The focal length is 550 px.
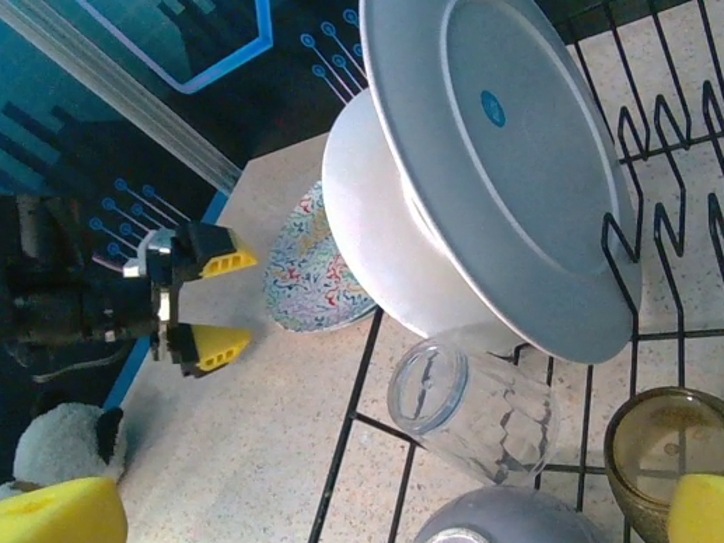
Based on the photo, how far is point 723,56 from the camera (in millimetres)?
415

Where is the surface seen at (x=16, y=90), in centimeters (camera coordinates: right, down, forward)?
(-46.6, -24.4, 77.0)

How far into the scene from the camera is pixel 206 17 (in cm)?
69.7

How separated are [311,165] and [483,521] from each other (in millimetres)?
601

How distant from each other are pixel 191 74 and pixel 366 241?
598mm

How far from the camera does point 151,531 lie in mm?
551

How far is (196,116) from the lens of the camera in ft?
2.901

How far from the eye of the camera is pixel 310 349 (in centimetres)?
54.8

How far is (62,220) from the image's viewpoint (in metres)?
0.465

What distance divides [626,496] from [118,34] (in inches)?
32.93

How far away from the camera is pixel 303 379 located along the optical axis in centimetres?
52.7

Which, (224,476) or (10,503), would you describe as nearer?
(10,503)

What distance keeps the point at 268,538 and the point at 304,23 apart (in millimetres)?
547

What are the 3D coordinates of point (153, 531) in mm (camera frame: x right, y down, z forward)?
(-212, 264, 549)

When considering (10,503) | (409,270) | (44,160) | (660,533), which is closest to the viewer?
(10,503)

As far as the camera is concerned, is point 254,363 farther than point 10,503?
Yes

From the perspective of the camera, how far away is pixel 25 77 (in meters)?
0.779
